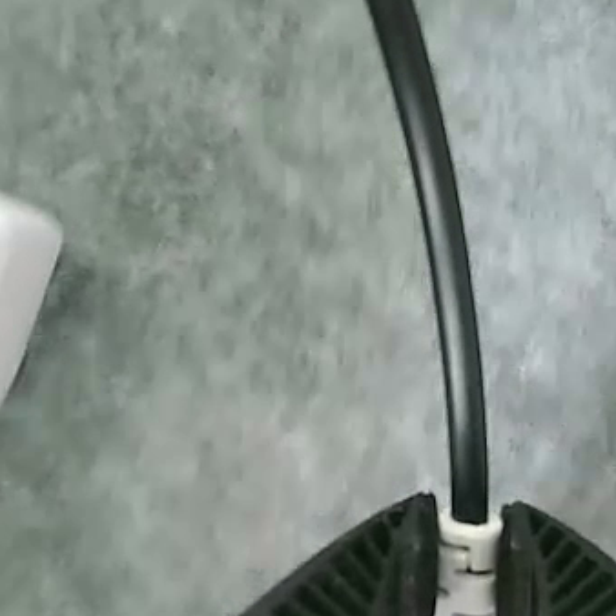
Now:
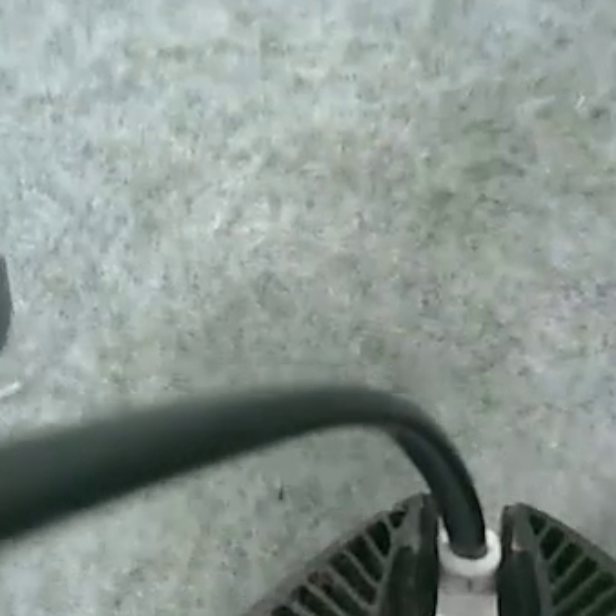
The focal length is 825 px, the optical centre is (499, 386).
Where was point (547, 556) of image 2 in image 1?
on the gripper
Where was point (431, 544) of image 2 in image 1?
on the gripper
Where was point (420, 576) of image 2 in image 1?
on the gripper
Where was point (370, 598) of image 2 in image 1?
on the gripper
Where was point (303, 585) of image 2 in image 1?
on the gripper
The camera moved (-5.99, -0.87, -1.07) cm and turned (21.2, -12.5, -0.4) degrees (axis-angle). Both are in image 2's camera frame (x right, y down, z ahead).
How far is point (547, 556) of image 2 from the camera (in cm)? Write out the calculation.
Match in image 1: it moves with the camera, so can't triangulate
Depth by eye ≈ 12.3 cm
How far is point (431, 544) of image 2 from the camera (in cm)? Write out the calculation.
Match in image 1: it moves with the camera, so can't triangulate
Depth by eye ≈ 12.4 cm
